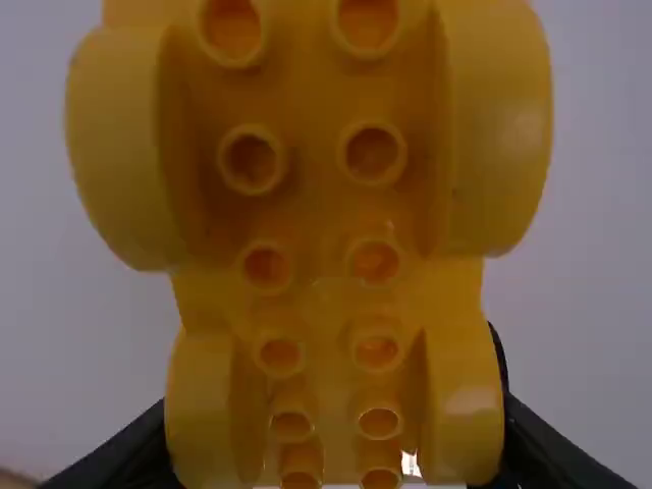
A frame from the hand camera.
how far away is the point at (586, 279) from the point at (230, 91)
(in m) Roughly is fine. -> 0.23
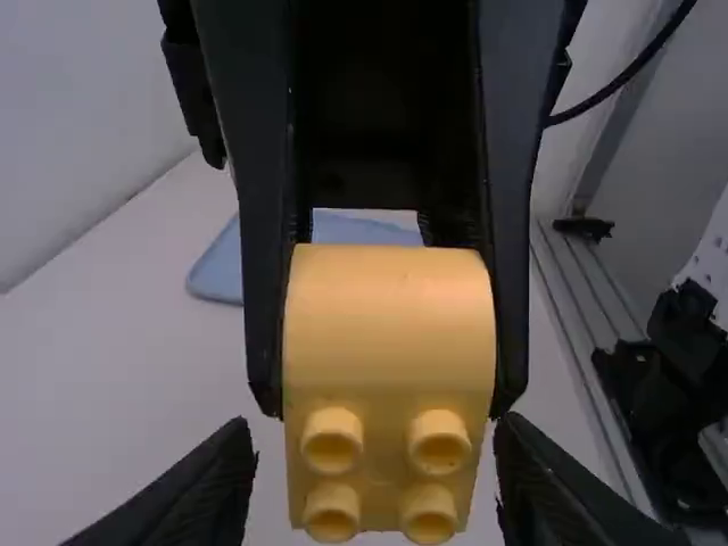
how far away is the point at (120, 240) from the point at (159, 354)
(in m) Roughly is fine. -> 0.24
